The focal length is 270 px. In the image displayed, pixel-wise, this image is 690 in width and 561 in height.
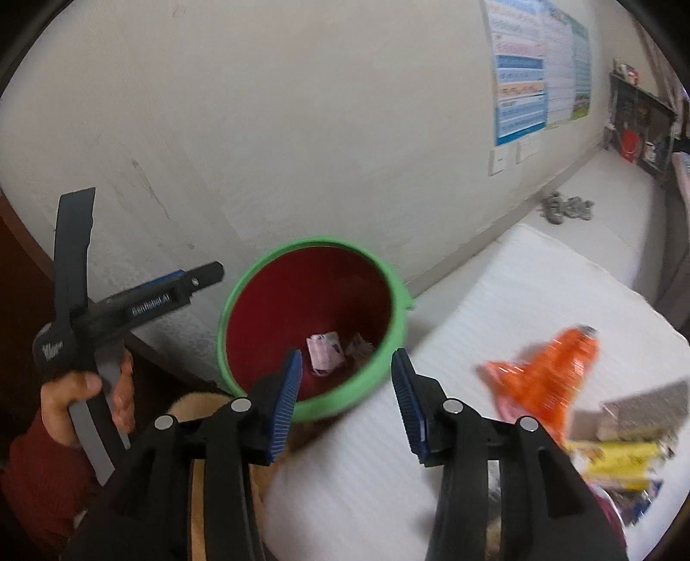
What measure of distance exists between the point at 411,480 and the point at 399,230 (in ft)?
1.812

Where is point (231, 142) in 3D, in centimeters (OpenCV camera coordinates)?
(-17.3, -22.6, 32.9)

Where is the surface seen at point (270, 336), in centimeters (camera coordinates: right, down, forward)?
(-13.1, 7.9, 44.6)

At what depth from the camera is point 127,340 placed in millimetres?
320

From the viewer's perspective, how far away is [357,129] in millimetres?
415

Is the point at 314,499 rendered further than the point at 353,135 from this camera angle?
No

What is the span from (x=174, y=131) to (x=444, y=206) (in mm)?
645

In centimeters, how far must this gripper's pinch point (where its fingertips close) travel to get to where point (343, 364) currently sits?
38.8

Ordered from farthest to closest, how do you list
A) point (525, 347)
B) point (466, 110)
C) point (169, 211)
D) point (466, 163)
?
1. point (466, 163)
2. point (466, 110)
3. point (169, 211)
4. point (525, 347)

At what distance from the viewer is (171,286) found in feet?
0.463

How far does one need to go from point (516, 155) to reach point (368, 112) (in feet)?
2.038

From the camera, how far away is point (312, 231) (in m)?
0.515

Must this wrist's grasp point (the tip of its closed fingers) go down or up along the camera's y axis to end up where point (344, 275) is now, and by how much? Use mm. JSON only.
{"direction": "up", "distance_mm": 61}

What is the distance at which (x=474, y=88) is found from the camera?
442mm

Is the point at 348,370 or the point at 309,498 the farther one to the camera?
the point at 348,370

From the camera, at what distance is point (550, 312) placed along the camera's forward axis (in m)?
0.249

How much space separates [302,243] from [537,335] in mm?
332

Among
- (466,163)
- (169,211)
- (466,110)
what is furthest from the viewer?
(466,163)

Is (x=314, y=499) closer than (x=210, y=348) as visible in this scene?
Yes

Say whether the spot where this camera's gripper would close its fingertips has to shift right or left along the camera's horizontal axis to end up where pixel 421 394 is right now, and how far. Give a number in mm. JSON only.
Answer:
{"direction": "right", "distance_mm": 25}

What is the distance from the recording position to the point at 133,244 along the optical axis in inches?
13.23

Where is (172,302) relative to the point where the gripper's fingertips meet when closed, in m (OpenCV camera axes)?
(-0.110, -0.030, 0.013)

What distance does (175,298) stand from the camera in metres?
0.144

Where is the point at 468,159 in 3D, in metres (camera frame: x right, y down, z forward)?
(0.327, -0.350, 0.587)

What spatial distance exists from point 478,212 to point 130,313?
2.936 ft

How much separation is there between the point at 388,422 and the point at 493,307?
0.178 m

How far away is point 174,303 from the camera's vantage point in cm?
14.3
